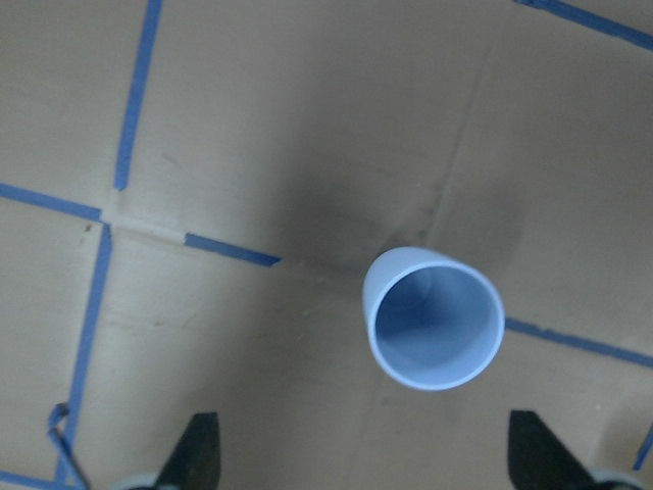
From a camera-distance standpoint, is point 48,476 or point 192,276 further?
point 48,476

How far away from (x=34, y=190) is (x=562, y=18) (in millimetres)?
407

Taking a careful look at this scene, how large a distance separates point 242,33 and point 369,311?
21.6 centimetres

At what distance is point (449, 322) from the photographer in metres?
0.328

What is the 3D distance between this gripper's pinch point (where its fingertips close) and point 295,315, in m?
0.219

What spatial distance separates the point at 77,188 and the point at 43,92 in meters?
0.070

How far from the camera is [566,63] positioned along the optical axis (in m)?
0.349

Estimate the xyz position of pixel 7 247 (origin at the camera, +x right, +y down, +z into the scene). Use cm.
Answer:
(-24.3, 0.2, 35.3)

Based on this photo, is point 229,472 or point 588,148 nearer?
point 588,148

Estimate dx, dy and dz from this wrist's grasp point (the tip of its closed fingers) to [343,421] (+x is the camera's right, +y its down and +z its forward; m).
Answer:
(-0.001, 0.090, 0.235)

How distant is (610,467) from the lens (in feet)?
1.371

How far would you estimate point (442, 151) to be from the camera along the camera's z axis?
1.170 feet

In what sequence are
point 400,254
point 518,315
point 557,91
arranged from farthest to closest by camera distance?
point 518,315 > point 557,91 > point 400,254

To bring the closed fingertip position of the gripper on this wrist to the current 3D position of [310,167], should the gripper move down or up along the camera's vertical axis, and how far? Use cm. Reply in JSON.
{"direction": "up", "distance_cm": 11.6}

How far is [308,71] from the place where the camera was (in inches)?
13.42

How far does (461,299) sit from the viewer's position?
318mm

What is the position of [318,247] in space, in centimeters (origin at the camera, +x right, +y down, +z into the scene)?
(-0.9, 0.2, 36.6)

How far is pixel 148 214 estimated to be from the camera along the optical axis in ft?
1.162

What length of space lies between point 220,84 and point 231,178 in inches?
2.64

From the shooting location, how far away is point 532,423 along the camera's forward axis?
0.439 feet

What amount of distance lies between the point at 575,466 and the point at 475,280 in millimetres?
177

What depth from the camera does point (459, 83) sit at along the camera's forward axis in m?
0.348

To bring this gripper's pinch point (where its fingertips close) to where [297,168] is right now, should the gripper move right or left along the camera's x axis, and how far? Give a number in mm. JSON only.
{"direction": "left", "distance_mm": 37}

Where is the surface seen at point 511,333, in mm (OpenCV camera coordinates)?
(149, 73, 388)

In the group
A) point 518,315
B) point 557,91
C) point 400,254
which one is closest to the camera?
point 400,254

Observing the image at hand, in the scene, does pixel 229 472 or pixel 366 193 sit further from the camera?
pixel 229 472

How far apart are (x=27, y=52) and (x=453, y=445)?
449 mm
